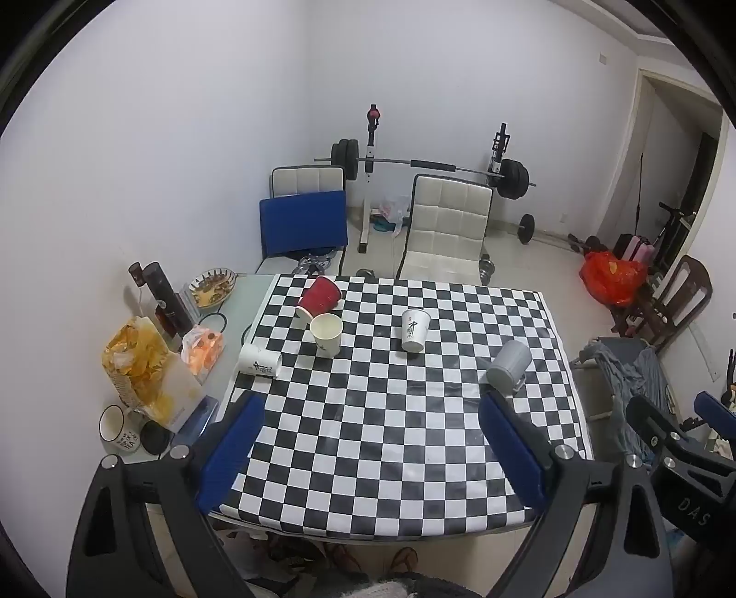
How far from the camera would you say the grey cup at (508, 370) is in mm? 561 mm.
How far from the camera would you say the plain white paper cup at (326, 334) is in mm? 612 mm.
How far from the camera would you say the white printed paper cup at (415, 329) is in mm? 657 mm.
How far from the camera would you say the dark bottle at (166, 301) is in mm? 551 mm.
